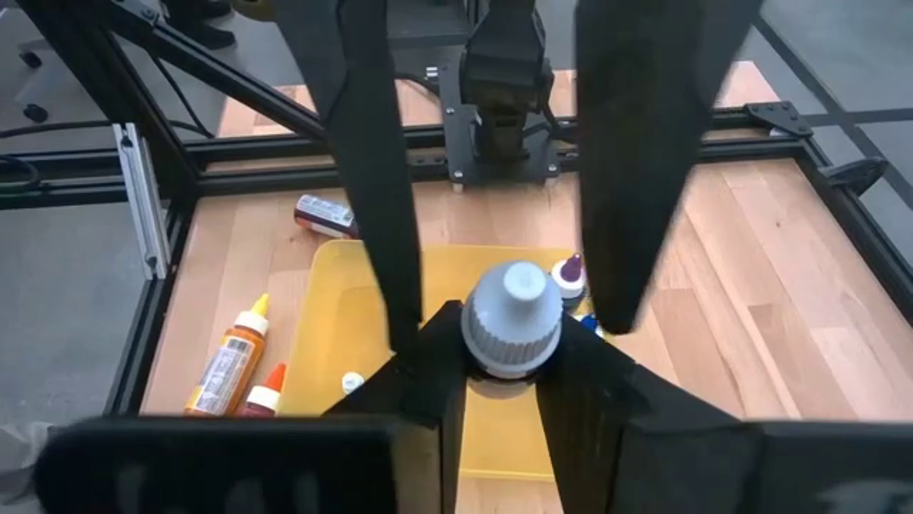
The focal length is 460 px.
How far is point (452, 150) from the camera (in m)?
0.536
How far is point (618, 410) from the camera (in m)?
0.063
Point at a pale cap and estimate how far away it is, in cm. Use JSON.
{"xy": [509, 321], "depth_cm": 7.4}
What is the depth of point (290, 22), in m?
0.067
